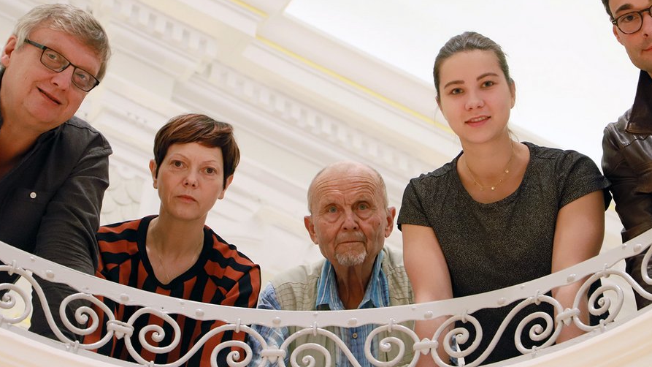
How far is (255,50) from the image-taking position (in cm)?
953

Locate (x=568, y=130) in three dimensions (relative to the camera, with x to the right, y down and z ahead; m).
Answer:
(2.27, -0.50, 11.61)

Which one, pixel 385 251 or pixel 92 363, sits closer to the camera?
pixel 92 363

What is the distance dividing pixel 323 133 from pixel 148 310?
5.39 m

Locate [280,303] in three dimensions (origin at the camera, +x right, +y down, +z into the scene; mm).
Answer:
(-180, 470, 4891)

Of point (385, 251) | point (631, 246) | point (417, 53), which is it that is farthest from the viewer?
point (417, 53)

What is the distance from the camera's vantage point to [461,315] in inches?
173

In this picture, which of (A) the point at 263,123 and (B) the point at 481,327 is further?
(A) the point at 263,123

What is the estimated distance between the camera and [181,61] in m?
9.18

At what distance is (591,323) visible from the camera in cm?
463

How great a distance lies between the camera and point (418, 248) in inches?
185

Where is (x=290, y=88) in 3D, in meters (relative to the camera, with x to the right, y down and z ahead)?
(-0.27, -0.73, 9.63)

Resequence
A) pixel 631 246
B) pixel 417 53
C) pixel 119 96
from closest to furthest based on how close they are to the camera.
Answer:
pixel 631 246 < pixel 119 96 < pixel 417 53

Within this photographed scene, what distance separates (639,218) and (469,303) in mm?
705

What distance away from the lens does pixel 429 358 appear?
4.55m

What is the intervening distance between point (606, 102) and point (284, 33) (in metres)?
3.69

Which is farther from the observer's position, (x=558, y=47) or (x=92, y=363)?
(x=558, y=47)

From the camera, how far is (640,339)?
4.06 metres

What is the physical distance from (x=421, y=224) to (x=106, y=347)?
4.15 ft

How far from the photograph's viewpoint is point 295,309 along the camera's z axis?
4897 millimetres

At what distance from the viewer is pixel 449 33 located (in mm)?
11258

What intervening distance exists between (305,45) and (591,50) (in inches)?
133

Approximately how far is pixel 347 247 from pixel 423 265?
0.38 metres
